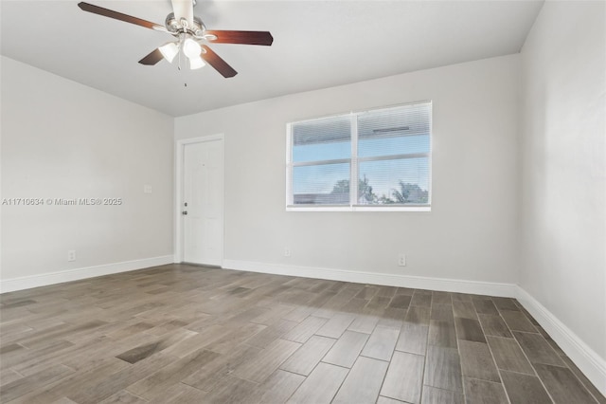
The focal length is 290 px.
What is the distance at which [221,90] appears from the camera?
13.3 feet

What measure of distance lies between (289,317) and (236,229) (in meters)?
2.33

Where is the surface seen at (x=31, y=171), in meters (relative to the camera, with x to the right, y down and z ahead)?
(-3.21, -0.36, 3.44)

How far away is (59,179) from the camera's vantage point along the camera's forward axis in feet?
12.1

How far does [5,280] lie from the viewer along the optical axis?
3219mm

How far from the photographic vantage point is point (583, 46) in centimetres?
176

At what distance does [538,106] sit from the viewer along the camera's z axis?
8.25 ft

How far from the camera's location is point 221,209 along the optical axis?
4805 mm

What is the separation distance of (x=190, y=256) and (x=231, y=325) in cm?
314

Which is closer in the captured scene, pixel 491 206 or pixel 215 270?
pixel 491 206

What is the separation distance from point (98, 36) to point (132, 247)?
116 inches

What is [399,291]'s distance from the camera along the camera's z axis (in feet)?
10.8

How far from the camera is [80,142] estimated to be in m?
3.90

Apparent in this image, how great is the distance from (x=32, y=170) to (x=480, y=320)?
4.99 m

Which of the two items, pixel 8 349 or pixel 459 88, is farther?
pixel 459 88

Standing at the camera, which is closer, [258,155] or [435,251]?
[435,251]

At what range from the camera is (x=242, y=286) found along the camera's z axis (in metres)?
3.52

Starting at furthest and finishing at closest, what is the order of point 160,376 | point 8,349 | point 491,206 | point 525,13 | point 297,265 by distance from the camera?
point 297,265, point 491,206, point 525,13, point 8,349, point 160,376

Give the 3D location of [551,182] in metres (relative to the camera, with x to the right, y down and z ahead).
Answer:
(1.90, -0.15, 2.21)

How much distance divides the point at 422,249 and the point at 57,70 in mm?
4866

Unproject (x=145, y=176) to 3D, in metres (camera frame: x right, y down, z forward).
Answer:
(-2.57, -0.41, 4.74)

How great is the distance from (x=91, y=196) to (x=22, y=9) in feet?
7.54

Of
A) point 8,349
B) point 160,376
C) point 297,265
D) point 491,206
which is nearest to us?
point 160,376
